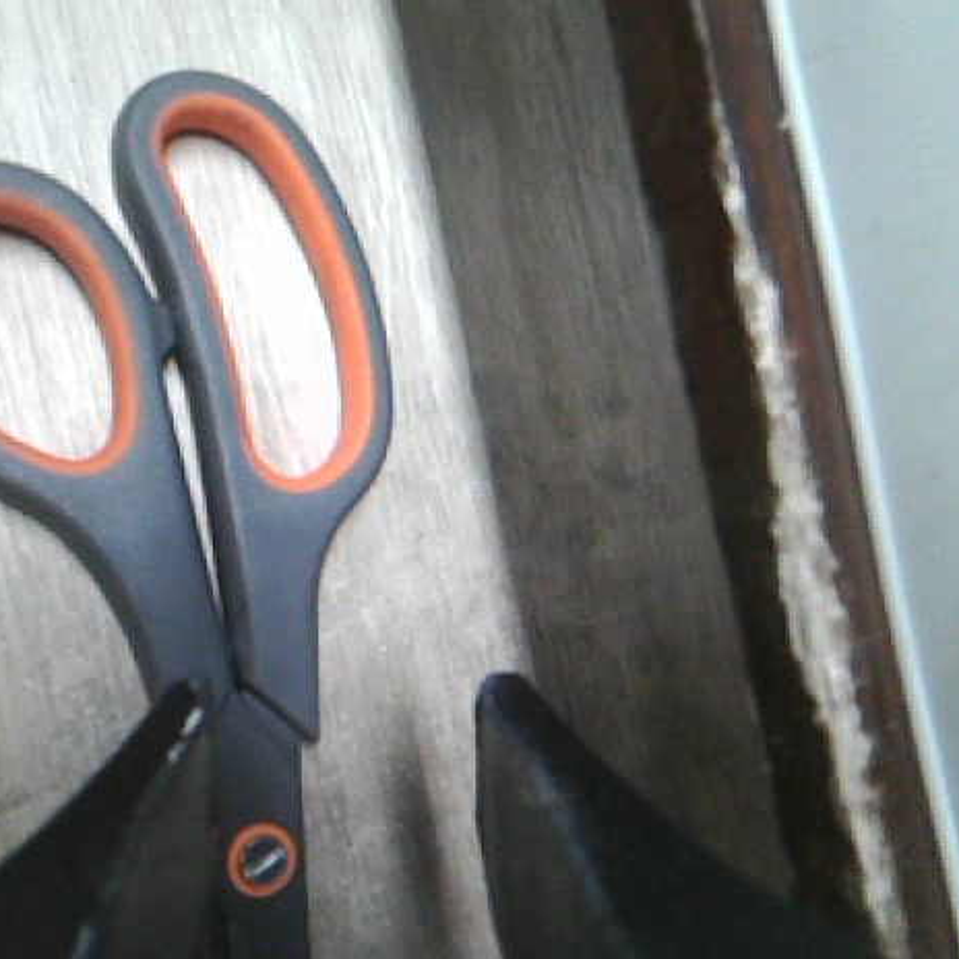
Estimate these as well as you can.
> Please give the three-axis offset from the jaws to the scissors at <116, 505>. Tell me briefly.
The fingertips need to go 0.034 metres to the left, 0.017 metres up and 0.033 metres forward.
